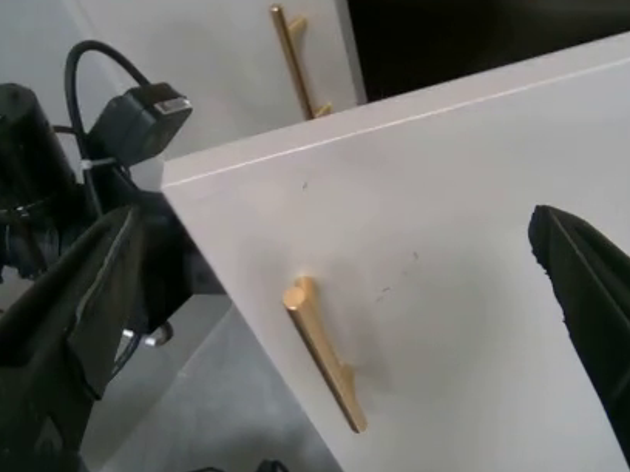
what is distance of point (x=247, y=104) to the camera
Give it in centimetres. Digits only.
57.8
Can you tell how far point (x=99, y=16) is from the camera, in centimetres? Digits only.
60.3
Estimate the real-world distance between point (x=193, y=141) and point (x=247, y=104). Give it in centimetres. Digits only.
16.7
